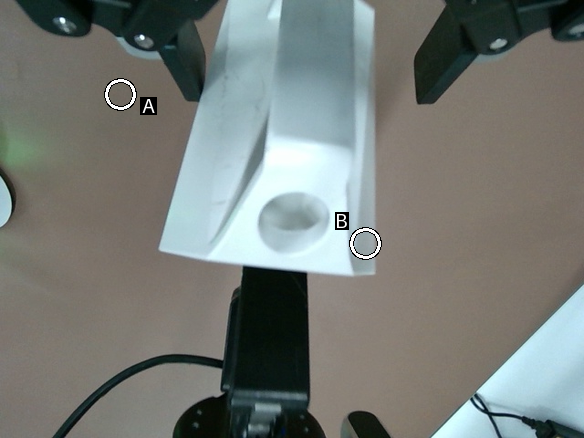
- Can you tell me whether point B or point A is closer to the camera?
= point B
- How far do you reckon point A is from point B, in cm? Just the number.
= 54.7
